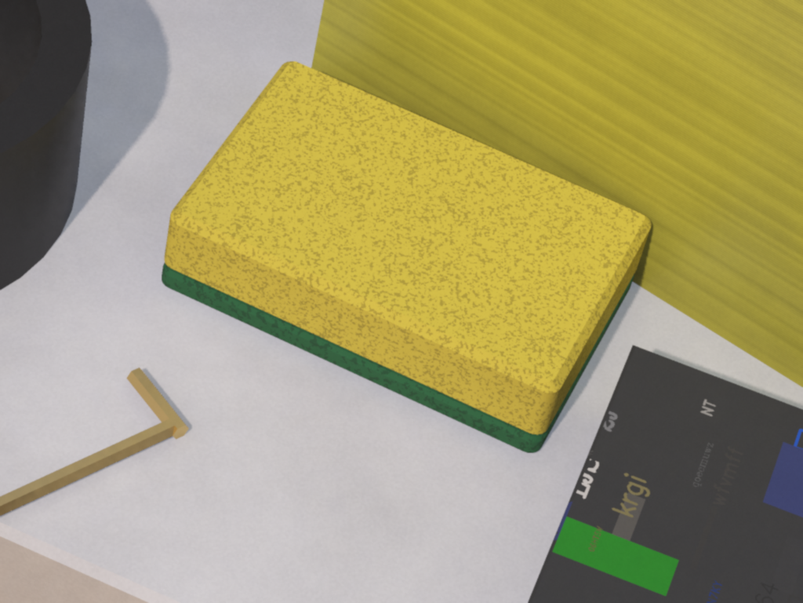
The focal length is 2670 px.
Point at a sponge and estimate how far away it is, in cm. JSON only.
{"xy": [405, 253], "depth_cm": 62.0}
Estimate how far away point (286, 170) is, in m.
0.63
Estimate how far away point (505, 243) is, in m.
0.63
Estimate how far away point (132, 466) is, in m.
0.60
